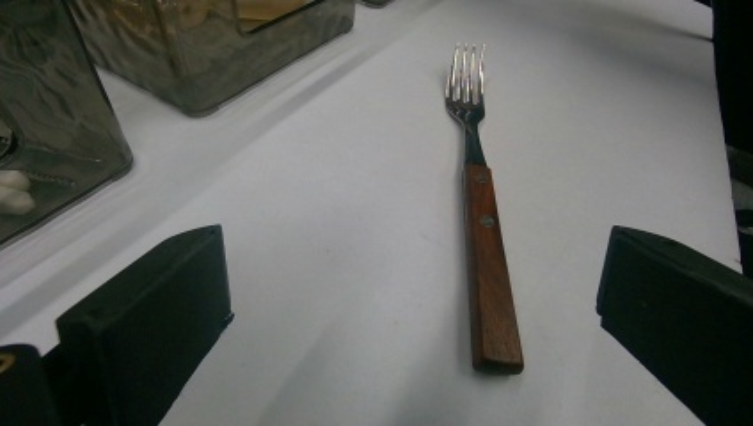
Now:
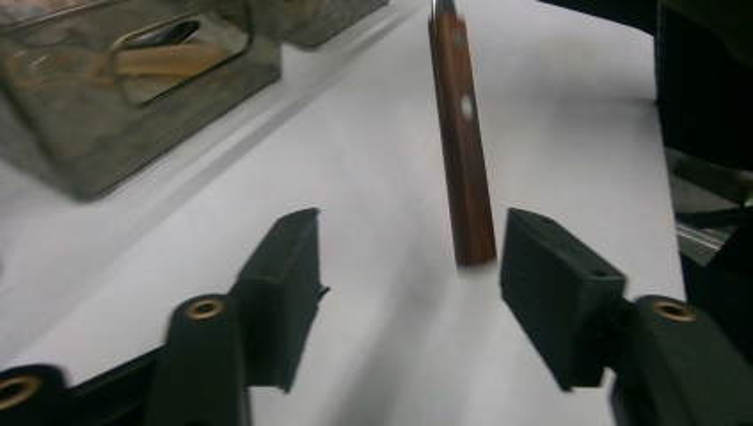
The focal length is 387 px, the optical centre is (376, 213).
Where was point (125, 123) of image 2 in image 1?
[233, 48]
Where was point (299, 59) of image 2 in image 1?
[367, 14]
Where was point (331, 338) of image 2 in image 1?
[411, 235]
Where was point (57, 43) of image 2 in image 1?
out of view
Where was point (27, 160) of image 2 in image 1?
[151, 77]
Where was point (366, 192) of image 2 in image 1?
[435, 127]
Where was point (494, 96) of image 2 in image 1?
[550, 57]
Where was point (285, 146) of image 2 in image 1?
[360, 85]
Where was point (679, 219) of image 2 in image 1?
hidden
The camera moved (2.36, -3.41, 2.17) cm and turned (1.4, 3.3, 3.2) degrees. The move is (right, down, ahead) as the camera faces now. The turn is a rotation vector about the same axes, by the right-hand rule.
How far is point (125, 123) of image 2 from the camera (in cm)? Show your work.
Match in image 1: (233, 48)
Lens distortion: small
Corrected for the turn = (233, 48) rotated by (-1.4, -3.3, -3.2) degrees = (200, 64)
Shift in x = 200 - 125 = 75 px
Pixels from centre = 200 - 376 = -176 px
Depth = (focal length * move right - pixels from centre * move ahead) / shift = (387 * 2.36 - (-176) * 2.17) / 75 = (913.32 - (-381.92)) / 75 = 1295.24 / 75 = 17.3 cm
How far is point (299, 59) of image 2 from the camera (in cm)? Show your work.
Match in image 1: (367, 14)
Lens distortion: small
Corrected for the turn = (367, 14) rotated by (-1.4, -3.3, -3.2) degrees = (334, 27)
Shift in x = 334 - 299 = 35 px
Pixels from centre = 334 - 376 = -42 px
Depth = (focal length * move right - pixels from centre * move ahead) / shift = (387 * 2.36 - (-42) * 2.17) / 35 = (913.32 - (-91.14)) / 35 = 1004.46 / 35 = 28.7 cm
